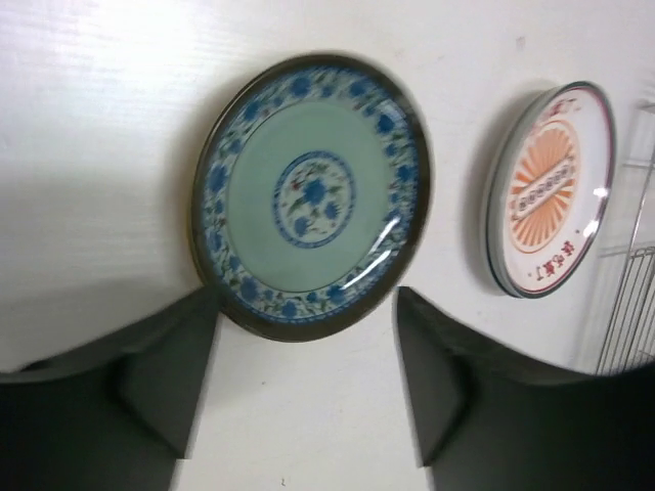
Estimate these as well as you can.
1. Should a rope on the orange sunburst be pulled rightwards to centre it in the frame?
no
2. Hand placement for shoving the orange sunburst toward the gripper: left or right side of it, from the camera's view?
right
